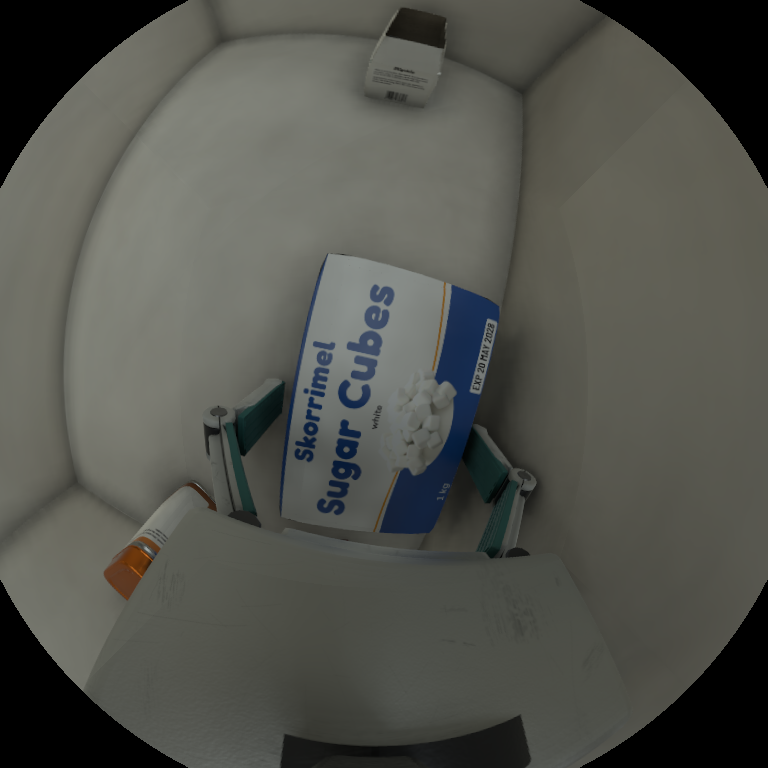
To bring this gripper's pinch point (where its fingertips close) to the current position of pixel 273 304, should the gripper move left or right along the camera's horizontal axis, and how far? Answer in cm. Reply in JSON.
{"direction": "left", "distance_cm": 7.6}

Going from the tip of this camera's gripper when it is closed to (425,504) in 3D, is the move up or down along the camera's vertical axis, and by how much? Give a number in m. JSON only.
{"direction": "down", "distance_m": 0.055}

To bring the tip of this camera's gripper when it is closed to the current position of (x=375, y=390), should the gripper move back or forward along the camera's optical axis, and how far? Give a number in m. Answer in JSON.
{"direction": "back", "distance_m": 0.029}

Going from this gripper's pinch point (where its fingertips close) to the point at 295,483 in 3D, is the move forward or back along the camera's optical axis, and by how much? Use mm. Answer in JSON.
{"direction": "back", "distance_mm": 27}

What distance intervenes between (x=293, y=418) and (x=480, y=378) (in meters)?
0.112

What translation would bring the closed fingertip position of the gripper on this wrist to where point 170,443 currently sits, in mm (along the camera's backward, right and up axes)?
(-4, -187, -28)

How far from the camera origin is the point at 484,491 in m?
0.134

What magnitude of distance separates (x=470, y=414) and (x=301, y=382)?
0.333ft

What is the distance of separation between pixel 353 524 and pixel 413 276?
0.520 feet

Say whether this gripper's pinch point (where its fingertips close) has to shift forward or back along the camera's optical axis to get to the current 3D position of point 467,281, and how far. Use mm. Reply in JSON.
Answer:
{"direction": "forward", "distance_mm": 23}

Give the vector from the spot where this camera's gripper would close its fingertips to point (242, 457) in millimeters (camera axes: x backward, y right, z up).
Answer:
(-18, -112, -35)

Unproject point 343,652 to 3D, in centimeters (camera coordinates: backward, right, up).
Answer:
(-2.4, -0.6, -4.1)

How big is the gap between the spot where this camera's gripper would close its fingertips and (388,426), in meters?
0.025

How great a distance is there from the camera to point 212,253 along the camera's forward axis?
15.6 centimetres

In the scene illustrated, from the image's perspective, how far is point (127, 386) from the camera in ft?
0.517

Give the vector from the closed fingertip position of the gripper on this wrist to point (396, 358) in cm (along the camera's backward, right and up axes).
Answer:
(3.0, 1.2, 3.9)

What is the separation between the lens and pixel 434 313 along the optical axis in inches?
5.48

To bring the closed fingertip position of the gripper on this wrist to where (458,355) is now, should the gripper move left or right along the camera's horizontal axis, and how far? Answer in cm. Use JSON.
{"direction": "right", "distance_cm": 4.8}

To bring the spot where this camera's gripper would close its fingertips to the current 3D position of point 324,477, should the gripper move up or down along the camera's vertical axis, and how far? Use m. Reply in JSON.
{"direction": "down", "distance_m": 0.030}

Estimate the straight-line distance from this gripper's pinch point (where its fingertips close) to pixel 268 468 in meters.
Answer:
0.104
